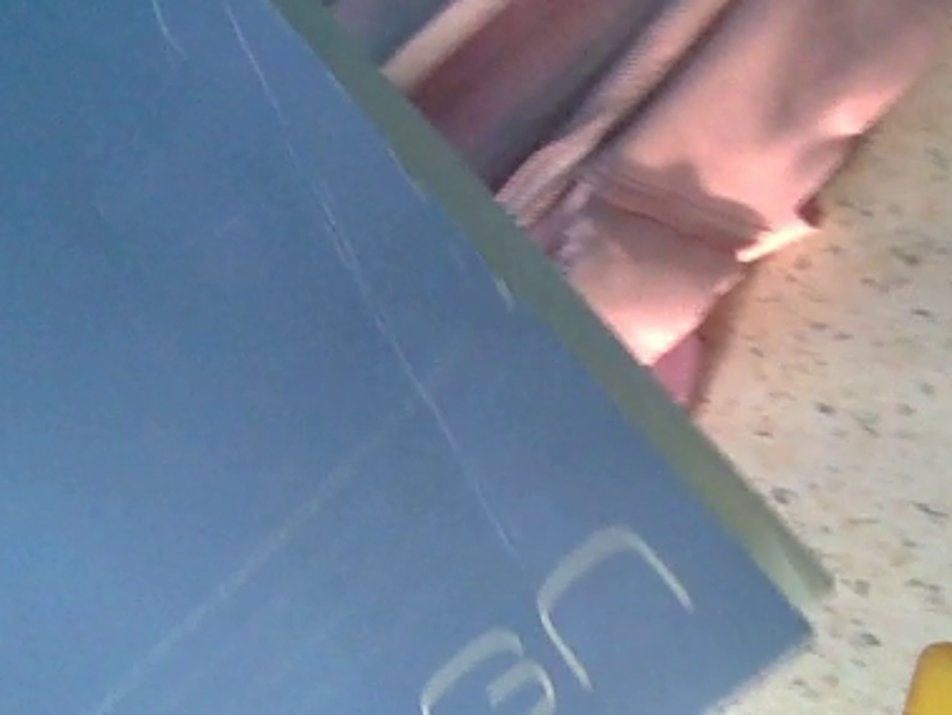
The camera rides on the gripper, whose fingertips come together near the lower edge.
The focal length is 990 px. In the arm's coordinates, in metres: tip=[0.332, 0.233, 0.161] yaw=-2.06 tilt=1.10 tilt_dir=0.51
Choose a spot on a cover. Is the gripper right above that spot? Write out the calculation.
Cover: pixel (250, 449)
Spot straight below the gripper: (761, 633)
Gap right in the picture ~ -0.064 m
Gap up in the picture ~ 0.020 m
Picture right, in the arm's axes = (cos(yaw), sin(yaw)) = (cos(-2.06), sin(-2.06)) = (-0.470, -0.883)
Picture up, in the arm's axes = (-sin(yaw), cos(yaw)) = (0.883, -0.470)
Move = gap right * picture right + gap up * picture up = -0.064 * (-0.470, -0.883) + 0.020 * (0.883, -0.470) = (0.048, 0.047) m
Goal = tip + move = (0.332, 0.233) + (0.048, 0.047) = (0.380, 0.280) m
Distance to move = sqrt(0.048**2 + 0.047**2) = 0.067 m
Lined up (within 0.02 m)? 0.067 >= 0.02, so no
